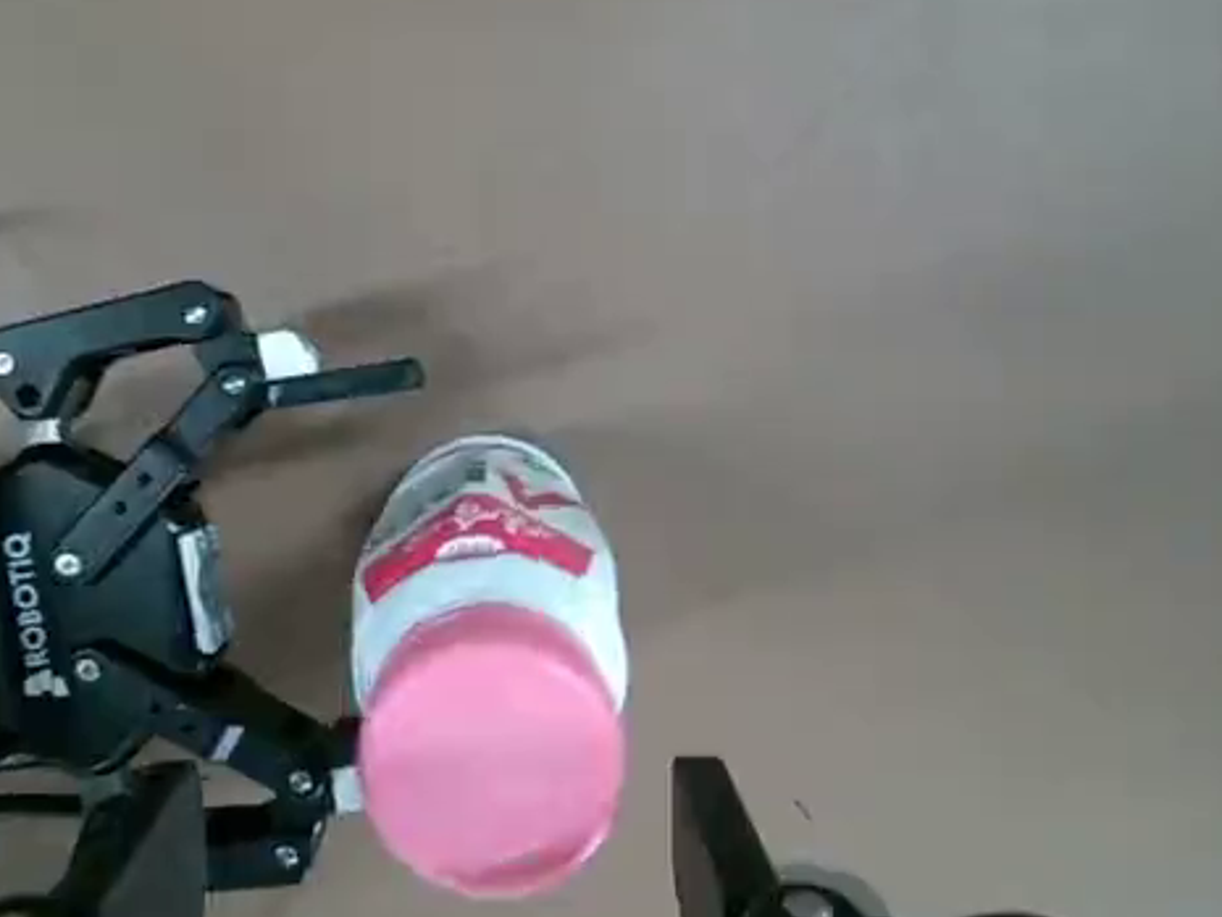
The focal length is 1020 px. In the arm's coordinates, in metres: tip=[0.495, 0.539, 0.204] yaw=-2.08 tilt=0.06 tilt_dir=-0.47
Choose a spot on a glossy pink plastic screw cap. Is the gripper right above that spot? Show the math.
Glossy pink plastic screw cap: at (497, 752)
Where the gripper would land: (444, 783)
Offset right in the picture ≈ 0.009 m
Offset up in the picture ≈ 0.008 m
Picture right, in the arm's axes = (cos(yaw), sin(yaw)) = (cos(-2.08), sin(-2.08)) = (-0.487, -0.873)
Picture up, in the arm's axes = (-sin(yaw), cos(yaw)) = (0.873, -0.487)
Move = offset right × picture right + offset up × picture up = 0.009 × (-0.487, -0.873) + 0.008 × (0.873, -0.487) = (0.003, -0.012) m
Goal = tip + move = (0.495, 0.539) + (0.003, -0.012) = (0.498, 0.527) m
Length of the move = √(0.003² + (-0.012)²) = 0.012 m
Lined up (within 0.02 m)? 0.012 < 0.02, so yes
